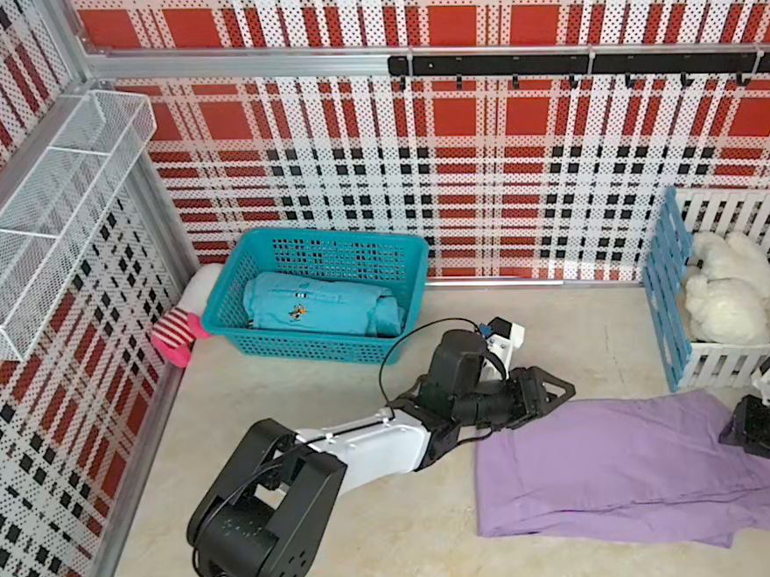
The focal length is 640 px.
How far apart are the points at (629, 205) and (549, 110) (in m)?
0.253
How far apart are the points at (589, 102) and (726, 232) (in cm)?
35.1
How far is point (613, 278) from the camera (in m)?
1.274
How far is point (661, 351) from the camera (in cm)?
112.6
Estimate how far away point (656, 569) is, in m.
0.885
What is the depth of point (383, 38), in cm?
91.2
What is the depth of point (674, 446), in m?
0.998
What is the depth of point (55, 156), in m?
0.803
